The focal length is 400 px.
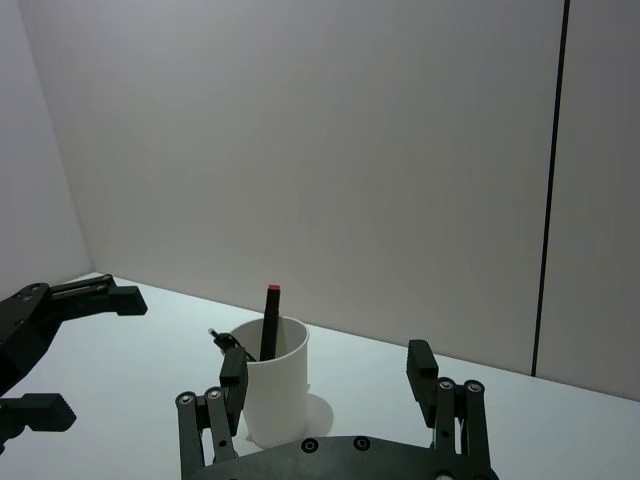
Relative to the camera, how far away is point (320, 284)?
60.4cm

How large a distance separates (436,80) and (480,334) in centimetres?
31.2

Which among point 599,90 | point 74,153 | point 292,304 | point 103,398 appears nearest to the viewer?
point 599,90

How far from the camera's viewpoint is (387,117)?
18.59 inches

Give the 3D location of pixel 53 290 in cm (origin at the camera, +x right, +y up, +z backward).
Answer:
(-17.0, -3.2, -25.1)

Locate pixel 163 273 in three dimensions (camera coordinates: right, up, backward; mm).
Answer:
(-314, -67, -796)

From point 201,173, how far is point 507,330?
0.512 metres

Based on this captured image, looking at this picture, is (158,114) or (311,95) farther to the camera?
(158,114)

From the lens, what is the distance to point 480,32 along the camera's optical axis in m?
0.396

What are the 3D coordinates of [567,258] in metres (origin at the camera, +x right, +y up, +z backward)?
(0.267, -0.019, -0.418)

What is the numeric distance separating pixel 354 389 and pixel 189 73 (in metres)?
0.517

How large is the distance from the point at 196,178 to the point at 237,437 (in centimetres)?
41.8

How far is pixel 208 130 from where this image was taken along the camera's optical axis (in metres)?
0.621

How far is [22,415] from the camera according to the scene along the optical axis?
0.178 m

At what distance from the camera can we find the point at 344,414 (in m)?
0.445

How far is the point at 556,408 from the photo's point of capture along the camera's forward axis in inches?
16.81

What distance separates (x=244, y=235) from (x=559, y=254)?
44.7 centimetres

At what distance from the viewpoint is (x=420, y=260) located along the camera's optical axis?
0.509 metres

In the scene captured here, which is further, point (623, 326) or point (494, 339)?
point (494, 339)

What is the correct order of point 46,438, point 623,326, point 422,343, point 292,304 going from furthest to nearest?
point 292,304
point 46,438
point 623,326
point 422,343

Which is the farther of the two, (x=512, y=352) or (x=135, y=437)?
(x=512, y=352)

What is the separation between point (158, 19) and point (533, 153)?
0.566m

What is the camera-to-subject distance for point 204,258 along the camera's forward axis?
2.363ft
